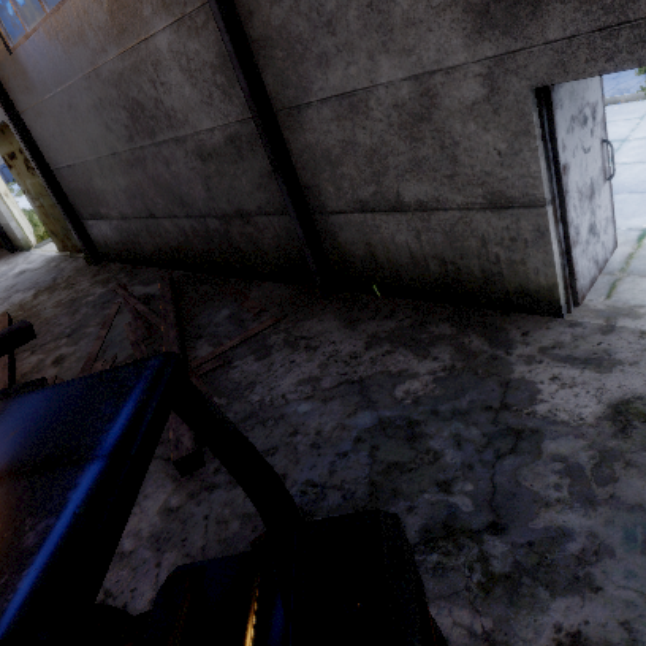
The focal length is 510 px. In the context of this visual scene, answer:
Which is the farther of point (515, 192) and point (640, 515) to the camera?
point (515, 192)

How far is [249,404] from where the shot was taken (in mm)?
5522

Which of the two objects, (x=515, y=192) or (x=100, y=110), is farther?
(x=100, y=110)

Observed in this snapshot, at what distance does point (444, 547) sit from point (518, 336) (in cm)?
230

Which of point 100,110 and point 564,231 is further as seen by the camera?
point 100,110

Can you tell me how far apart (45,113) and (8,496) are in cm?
1064

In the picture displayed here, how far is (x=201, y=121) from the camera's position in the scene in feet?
21.9

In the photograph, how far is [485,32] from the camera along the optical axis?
3.91 metres

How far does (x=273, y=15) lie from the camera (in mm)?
4963

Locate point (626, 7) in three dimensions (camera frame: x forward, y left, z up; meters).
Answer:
(3.32, -1.96, 2.06)

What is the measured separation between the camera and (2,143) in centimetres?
1294

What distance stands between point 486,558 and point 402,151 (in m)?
3.58

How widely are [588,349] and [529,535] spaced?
1.92 meters

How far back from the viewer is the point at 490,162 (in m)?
4.54

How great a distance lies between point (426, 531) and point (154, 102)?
21.8ft

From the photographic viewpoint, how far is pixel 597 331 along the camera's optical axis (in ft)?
15.7

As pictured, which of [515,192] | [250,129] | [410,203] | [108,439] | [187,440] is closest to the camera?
[108,439]

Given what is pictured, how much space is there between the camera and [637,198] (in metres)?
6.72

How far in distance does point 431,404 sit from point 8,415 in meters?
3.55

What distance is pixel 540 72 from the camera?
12.6 feet

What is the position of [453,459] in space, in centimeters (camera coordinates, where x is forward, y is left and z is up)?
(411, -99, -104)

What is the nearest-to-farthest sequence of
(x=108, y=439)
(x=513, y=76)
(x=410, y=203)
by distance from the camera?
(x=108, y=439)
(x=513, y=76)
(x=410, y=203)

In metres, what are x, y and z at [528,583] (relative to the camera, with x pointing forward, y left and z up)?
(3.22, -1.19, -1.52)
